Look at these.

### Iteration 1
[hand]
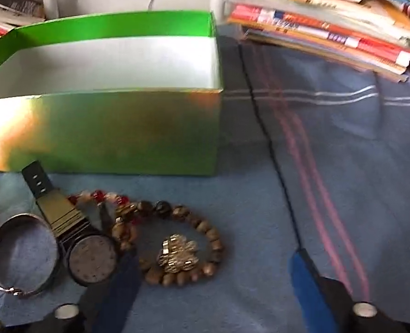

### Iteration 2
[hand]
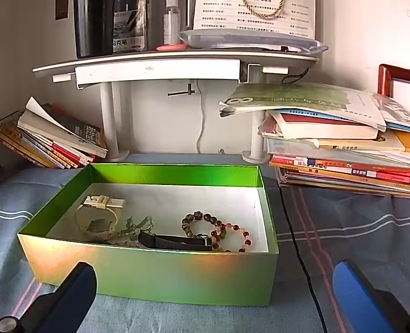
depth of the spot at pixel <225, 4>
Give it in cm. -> 47.5 centimetres.
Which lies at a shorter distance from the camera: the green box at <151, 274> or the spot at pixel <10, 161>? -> The green box at <151, 274>.
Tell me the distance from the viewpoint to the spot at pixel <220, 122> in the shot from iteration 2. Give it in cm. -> 68.4 centimetres.
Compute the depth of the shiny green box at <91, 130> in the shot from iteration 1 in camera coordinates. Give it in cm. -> 17.7 centimetres.
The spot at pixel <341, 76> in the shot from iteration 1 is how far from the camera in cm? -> 33.1 centimetres.
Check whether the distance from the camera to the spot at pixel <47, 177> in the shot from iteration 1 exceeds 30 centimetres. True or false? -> False.
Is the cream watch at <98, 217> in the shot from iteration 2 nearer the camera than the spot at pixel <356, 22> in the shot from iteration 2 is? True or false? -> True.
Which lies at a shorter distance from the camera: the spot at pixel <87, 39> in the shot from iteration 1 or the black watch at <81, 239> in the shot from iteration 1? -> The black watch at <81, 239> in the shot from iteration 1.
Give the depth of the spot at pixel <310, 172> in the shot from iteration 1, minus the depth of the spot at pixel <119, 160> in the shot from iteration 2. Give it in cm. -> -43.5 centimetres.
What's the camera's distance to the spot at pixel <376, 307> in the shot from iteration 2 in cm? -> 6.9 centimetres.
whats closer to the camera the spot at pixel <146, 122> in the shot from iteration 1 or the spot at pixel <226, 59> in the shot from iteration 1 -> The spot at pixel <146, 122> in the shot from iteration 1.
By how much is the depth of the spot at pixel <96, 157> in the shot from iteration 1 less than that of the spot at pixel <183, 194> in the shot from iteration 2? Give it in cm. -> 24.1 centimetres.
